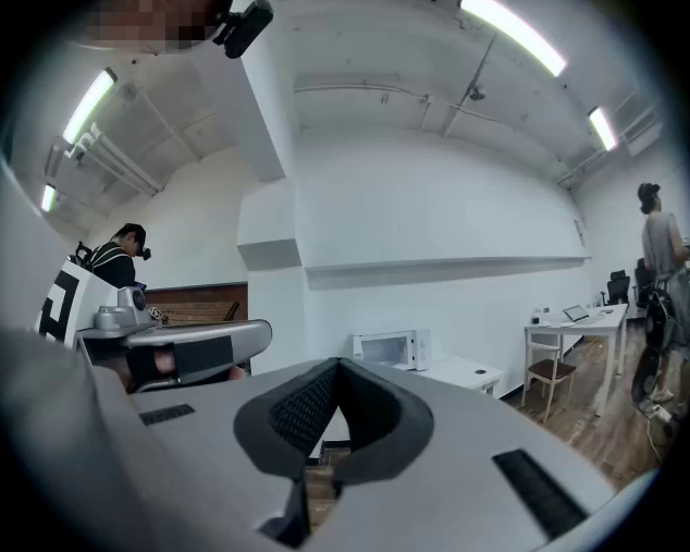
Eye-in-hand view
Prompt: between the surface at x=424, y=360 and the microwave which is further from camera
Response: the microwave

